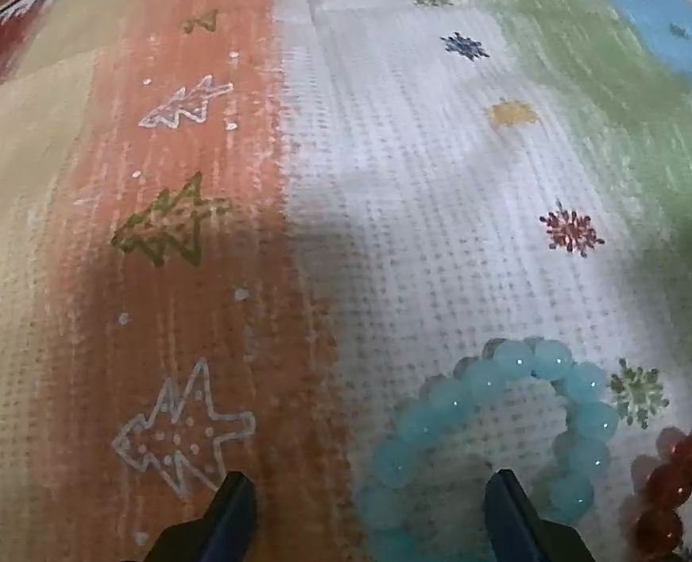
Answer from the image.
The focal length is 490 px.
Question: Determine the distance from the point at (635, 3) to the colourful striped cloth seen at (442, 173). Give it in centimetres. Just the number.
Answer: 27.0

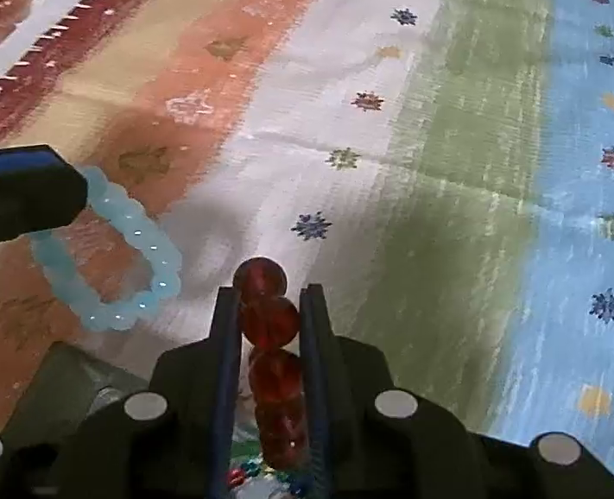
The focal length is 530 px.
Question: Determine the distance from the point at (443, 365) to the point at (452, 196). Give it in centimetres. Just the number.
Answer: 11.4

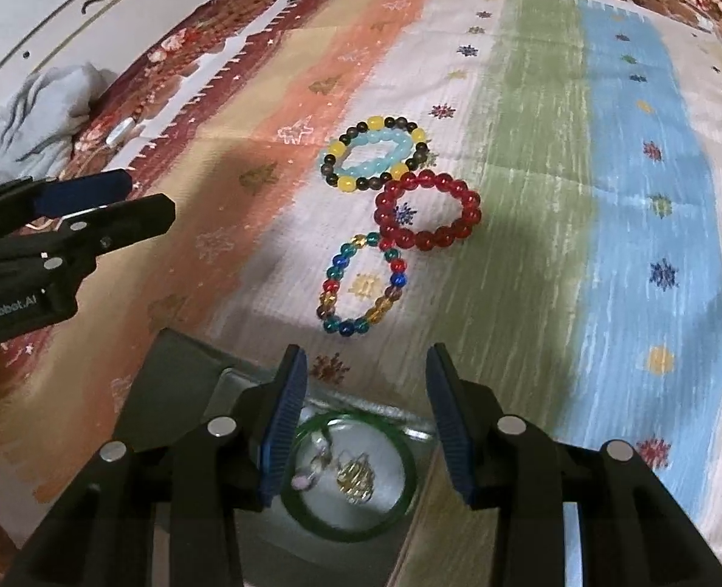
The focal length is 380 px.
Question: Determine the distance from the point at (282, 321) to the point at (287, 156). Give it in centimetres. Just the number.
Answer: 15.7

